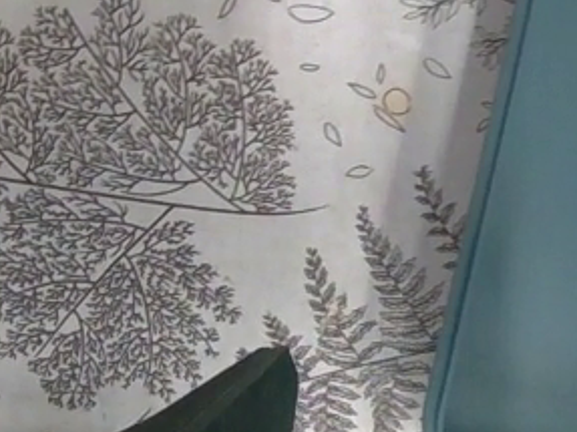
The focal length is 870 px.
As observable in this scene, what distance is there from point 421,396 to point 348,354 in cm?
2.4

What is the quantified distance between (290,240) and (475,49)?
2.84 inches

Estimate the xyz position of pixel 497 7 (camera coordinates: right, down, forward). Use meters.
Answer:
(0.057, -0.058, 0.233)

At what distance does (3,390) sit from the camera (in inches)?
9.66

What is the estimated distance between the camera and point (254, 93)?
0.238 m

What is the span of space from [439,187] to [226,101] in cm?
6.0

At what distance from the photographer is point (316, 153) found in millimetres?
238

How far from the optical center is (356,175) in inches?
9.36

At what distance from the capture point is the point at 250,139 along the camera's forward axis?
0.239 meters

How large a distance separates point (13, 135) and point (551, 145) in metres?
0.140

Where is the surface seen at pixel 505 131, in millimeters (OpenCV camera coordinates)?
(60, -24, 234)

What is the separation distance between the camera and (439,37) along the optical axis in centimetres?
23.5

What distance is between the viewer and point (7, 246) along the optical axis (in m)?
0.243

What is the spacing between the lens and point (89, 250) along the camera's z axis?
24.2cm

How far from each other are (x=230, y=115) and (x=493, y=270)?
82mm

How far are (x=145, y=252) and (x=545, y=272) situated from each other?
4.24 inches

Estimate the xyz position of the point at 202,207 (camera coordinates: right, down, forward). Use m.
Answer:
(-0.021, -0.002, 0.240)

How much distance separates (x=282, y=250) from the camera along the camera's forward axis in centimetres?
24.0
